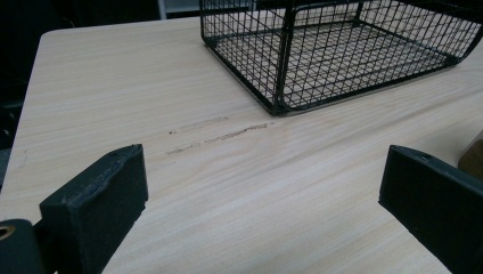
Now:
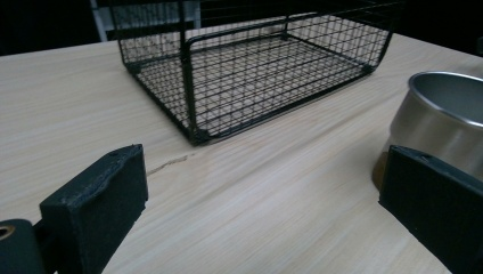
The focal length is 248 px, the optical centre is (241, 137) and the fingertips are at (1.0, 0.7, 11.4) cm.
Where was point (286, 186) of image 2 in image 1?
[366, 162]
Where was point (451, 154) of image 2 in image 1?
out of view
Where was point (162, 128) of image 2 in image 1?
[241, 97]
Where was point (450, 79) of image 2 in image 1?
out of view
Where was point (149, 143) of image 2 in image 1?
[231, 108]
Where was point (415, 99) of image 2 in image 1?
out of view
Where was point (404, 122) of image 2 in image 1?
out of view
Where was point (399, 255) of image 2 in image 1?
out of view
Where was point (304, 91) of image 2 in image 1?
[381, 77]
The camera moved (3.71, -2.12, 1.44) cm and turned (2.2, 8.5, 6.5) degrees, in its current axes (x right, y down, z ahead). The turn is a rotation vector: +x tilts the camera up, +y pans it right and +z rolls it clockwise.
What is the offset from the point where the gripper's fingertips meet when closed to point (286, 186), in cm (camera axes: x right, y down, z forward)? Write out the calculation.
Same point in image 1: (366, 162)
Lens distortion: small
With the camera's turn undone = (366, 162) rotated by (-2.2, -8.5, -6.5) degrees = (326, 158)
Shift in x = 326 - 286 = 40 px
Pixels from centre = 326 - 241 = 85 px
Depth = (focal length * move right - pixels from centre * move ahead) / shift = (248 * 3.71 - 85 * 1.44) / 40 = (920.08 - 122.4) / 40 = 797.68 / 40 = 19.9 cm
Right of the camera = (x - centre x) * depth / focal length = (286 - 241) * 19.9 / 248 = 3.6 cm
Down from the camera = (y - centre y) * depth / focal length = (186 - 137) * 19.9 / 248 = 3.9 cm
From the fingertips = (right, down, depth) - fingertips = (3.6, 3.9, 19.9) - (1.0, 0.7, 11.4) = (2.6, 3.2, 8.5) cm
Between the fingers? no
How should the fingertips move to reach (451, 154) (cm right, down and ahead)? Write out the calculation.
Same point in image 1: out of view, so can't triangulate
Depth by eye ≈ 14.7 cm
Right of the camera ≈ 12.6 cm
Down from the camera ≈ 1.0 cm
From the fingertips = (right, down, depth) - fingertips = (12.6, 1.0, 14.7) - (1.0, 0.7, 11.4) = (11.6, 0.3, 3.3) cm
Between the fingers? no
